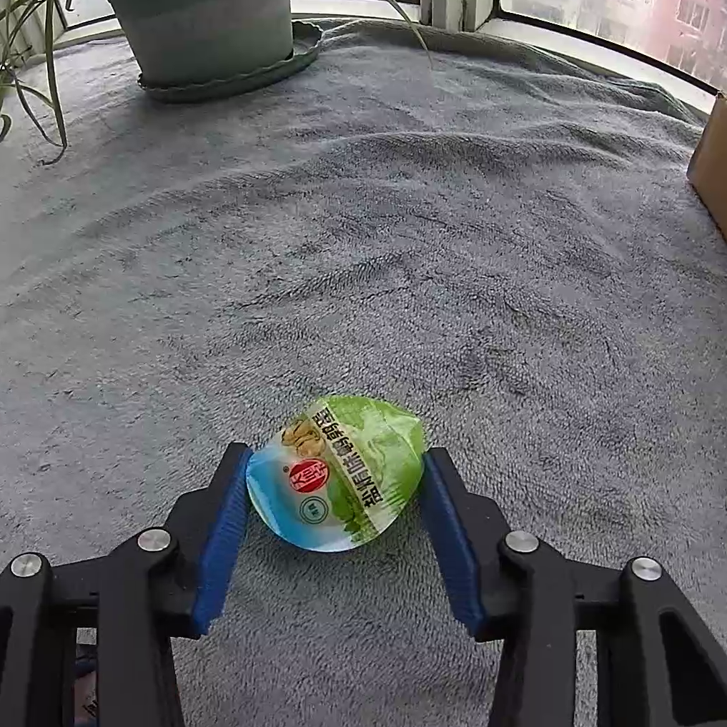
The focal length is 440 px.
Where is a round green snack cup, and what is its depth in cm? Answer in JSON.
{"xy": [331, 482], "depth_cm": 10.7}
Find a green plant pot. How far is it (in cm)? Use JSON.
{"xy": [200, 14], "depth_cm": 21.2}
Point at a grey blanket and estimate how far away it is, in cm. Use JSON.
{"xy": [482, 240], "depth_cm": 16.9}
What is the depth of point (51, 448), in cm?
13.7
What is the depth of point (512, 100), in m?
0.235
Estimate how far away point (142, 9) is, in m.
0.204
